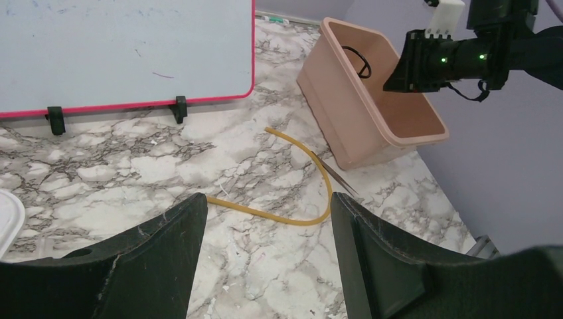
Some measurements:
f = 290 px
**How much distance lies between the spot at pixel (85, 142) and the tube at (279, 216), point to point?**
roughly 28.4 cm

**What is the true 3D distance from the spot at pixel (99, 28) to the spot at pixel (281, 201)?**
roughly 33.6 cm

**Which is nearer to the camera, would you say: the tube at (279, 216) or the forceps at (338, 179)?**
the tube

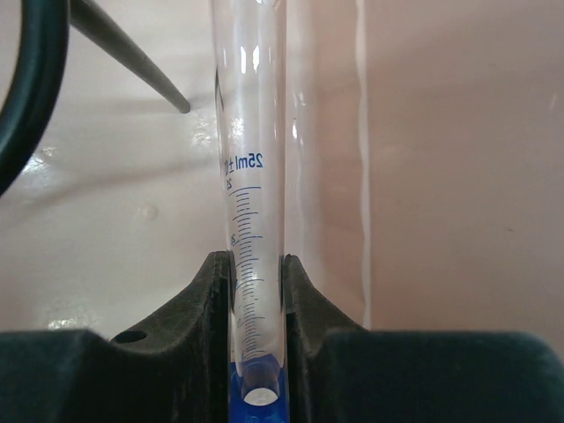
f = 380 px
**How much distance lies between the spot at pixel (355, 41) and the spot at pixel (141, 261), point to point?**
roughly 15.2 cm

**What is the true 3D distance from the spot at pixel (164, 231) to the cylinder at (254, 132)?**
roughly 8.5 cm

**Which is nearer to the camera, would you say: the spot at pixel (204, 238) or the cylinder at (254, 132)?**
the cylinder at (254, 132)

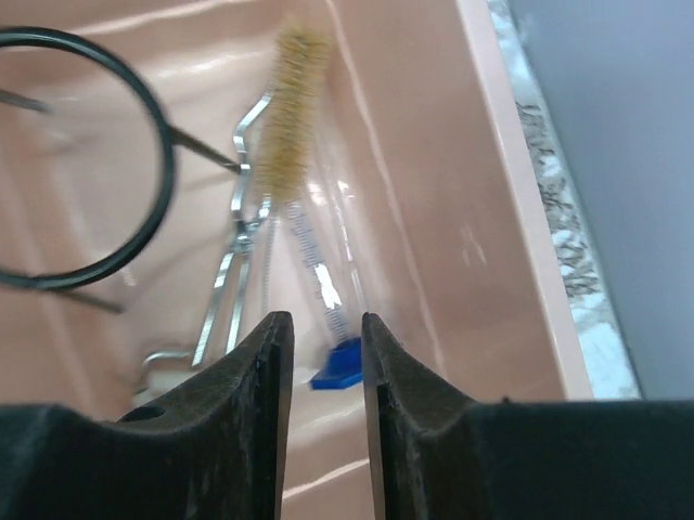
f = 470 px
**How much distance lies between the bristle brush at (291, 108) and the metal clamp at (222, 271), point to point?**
roughly 10.1 cm

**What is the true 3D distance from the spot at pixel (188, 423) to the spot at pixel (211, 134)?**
roughly 23.6 cm

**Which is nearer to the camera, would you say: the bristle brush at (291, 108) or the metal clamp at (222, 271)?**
the bristle brush

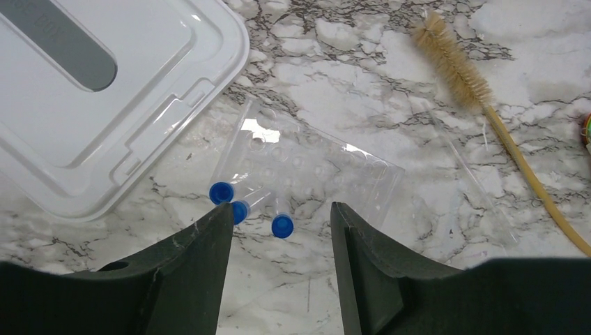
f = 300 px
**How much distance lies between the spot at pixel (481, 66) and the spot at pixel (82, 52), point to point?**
roughly 33.5 cm

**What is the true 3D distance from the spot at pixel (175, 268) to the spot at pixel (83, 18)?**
roughly 24.7 cm

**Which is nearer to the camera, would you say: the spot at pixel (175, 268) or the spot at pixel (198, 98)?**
the spot at pixel (175, 268)

